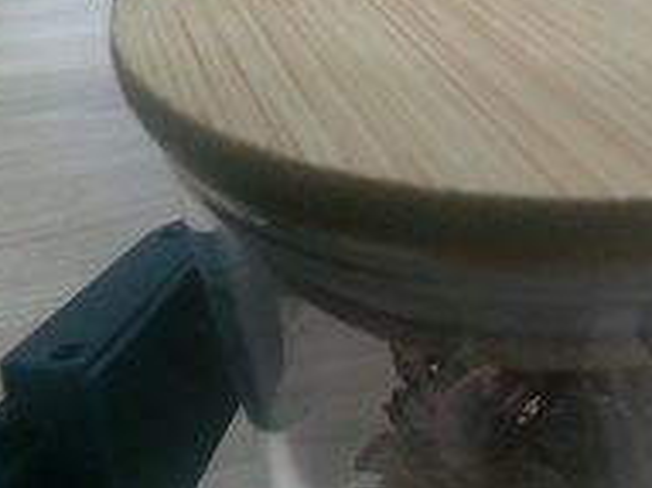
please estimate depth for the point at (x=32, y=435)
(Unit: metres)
0.071
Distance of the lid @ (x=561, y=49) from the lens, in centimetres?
5.4
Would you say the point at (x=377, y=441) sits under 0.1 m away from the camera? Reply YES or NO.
YES
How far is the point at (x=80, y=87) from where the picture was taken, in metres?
0.371
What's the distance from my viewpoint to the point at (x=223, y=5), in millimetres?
66
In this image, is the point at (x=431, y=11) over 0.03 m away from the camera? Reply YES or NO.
YES
